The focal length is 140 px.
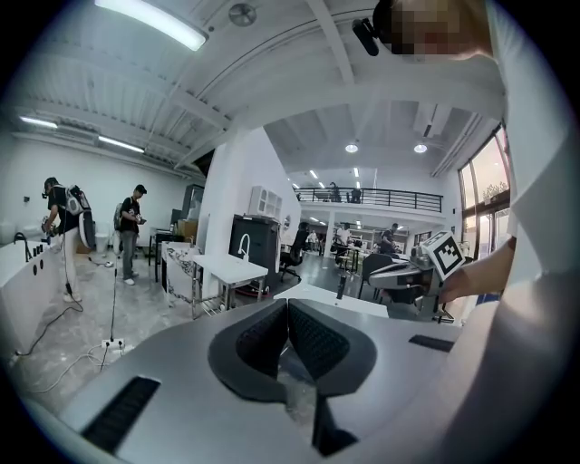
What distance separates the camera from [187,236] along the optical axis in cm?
209.6

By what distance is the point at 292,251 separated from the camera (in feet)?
8.03

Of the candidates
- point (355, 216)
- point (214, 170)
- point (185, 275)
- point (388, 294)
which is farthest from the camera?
point (355, 216)

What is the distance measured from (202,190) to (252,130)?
1.93 metres

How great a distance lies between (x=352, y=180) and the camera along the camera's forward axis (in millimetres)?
6600

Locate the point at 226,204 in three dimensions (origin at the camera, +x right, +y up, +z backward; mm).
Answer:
(-765, 329, -1589)

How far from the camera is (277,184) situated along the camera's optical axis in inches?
153.36

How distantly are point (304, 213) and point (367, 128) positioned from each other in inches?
189.44

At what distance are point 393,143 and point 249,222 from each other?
6.85 metres

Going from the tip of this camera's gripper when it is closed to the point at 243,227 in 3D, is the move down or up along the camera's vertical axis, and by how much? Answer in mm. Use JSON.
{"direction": "up", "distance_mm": 103}

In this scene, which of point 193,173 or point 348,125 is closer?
point 193,173

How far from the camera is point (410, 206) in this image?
5050 mm

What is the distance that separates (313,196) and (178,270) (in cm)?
662.9

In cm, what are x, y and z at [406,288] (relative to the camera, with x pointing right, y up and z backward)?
(23.7, -11.6, -20.9)

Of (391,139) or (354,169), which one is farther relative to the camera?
(354,169)

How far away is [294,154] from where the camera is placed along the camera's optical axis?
6.64 meters

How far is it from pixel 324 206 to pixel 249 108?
18.076ft

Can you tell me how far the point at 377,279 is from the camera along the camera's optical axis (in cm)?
24.0

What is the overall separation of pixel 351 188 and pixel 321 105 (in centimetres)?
595.6

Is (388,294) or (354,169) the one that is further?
(354,169)

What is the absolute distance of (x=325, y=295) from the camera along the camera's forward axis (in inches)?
36.30

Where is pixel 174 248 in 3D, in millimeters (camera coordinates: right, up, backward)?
(-1338, -212, -1331)

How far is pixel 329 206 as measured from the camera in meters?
6.43

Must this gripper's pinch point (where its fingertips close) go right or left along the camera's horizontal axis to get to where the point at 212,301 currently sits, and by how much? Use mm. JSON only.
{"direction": "left", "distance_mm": 992}

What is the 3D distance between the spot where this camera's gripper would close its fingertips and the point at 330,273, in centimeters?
366.0

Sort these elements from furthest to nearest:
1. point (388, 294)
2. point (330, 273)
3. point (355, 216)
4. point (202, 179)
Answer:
point (355, 216) → point (202, 179) → point (330, 273) → point (388, 294)

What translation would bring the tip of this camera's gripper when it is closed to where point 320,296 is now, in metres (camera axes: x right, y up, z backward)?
(0.223, -0.417, -0.790)
